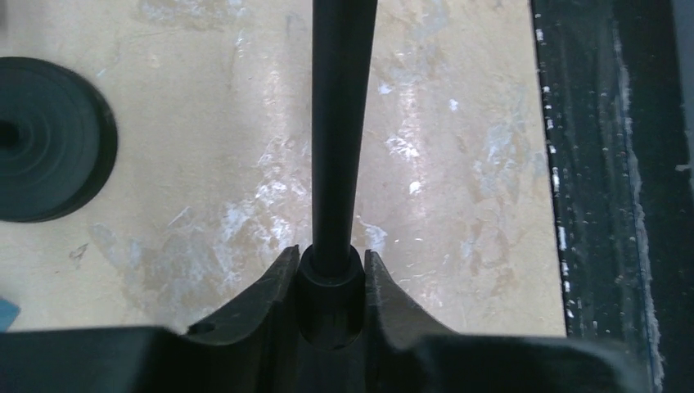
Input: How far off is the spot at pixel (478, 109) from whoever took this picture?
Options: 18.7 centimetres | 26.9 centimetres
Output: 26.9 centimetres
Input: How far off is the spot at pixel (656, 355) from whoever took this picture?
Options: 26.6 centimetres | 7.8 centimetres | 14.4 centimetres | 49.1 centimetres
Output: 26.6 centimetres
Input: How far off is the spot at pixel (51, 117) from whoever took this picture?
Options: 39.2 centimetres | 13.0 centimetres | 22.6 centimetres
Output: 22.6 centimetres
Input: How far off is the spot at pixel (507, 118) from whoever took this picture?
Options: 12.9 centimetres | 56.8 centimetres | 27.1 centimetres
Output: 27.1 centimetres
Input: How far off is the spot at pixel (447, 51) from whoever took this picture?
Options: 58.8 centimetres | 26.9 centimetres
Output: 26.9 centimetres
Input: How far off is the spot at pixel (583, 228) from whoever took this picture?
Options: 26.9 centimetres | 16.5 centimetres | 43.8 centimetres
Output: 26.9 centimetres
